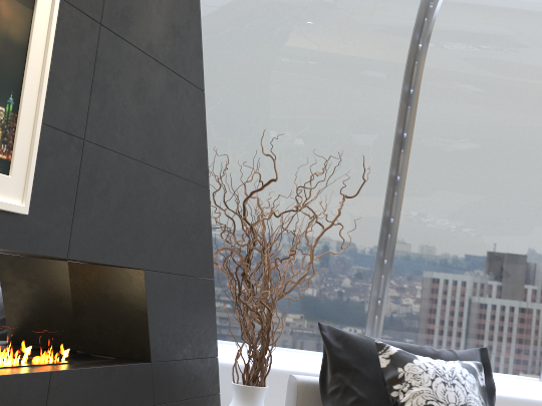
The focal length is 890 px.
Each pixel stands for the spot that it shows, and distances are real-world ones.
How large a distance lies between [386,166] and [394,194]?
205 mm

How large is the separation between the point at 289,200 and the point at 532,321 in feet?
6.40

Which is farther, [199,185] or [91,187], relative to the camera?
[199,185]

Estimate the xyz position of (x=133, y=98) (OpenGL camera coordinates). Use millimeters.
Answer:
(-548, 418, -3575)

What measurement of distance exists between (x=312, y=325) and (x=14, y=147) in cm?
388

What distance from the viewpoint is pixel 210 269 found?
14.7ft

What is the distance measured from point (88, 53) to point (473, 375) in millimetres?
2586

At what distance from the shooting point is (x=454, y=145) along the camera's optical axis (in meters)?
6.12

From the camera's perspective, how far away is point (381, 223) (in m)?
6.24

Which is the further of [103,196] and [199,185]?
[199,185]

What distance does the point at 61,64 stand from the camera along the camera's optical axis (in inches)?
121

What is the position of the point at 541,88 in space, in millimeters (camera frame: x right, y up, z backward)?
(1840, 778, -6030)

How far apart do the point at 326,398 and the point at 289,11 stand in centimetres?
261

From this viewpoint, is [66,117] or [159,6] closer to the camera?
[66,117]

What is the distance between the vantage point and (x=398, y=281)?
6.32m

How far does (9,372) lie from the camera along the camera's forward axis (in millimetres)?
2980

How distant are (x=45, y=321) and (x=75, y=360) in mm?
263

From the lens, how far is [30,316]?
3669 mm

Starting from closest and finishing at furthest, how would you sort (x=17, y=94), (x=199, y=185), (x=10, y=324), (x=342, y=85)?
(x=17, y=94) → (x=10, y=324) → (x=199, y=185) → (x=342, y=85)

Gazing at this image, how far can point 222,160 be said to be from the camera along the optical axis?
6.18m

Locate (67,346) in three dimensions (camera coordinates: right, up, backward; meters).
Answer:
(-0.81, -0.58, -3.58)

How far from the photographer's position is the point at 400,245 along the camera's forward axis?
6270 millimetres

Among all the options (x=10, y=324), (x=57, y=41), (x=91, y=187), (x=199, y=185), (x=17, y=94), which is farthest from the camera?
(x=199, y=185)
